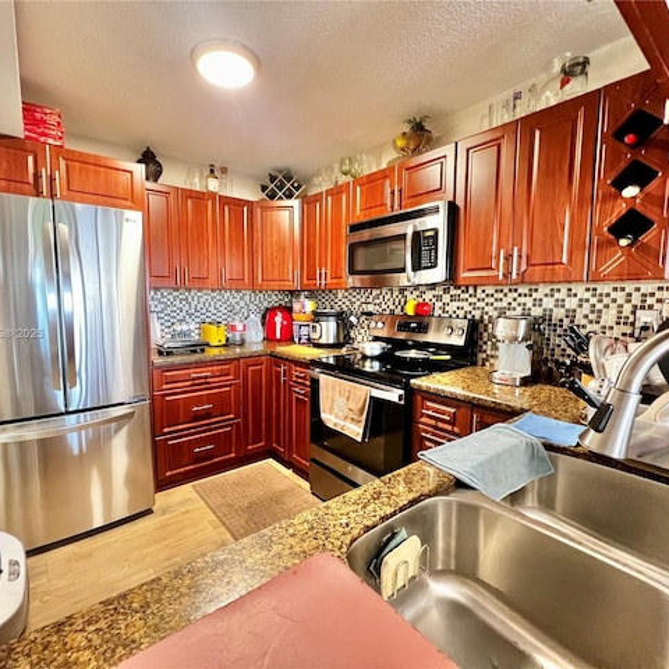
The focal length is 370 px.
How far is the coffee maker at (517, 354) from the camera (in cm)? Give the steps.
Endpoints: (514, 315), (514, 386)
Actual span ≈ 34.3 cm
Span in pixels = 386 − 315 = 71 px
Depth = focal length × actual span ÷ span in pixels = 370 × 34.3 ÷ 71 = 178.7 cm
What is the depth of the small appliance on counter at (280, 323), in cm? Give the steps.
Endpoints: (278, 305), (278, 342)
Actual span ≈ 34.7 cm
Span in pixels = 342 − 305 = 37 px
Depth = focal length × actual span ÷ span in pixels = 370 × 34.7 ÷ 37 = 347.0 cm
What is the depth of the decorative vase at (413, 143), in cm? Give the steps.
Endpoints: (392, 143), (432, 140)
Actual span ≈ 25.3 cm
Span in pixels = √((432 − 392)² + (143 − 140)²) = 40 px
Depth = focal length × actual span ÷ span in pixels = 370 × 25.3 ÷ 40 = 234.0 cm
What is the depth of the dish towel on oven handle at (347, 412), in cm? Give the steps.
Endpoints: (319, 374), (362, 441)
Actual span ≈ 45.8 cm
Span in pixels = √((362 − 319)² + (441 − 374)²) = 80 px
Depth = focal length × actual span ÷ span in pixels = 370 × 45.8 ÷ 80 = 211.8 cm
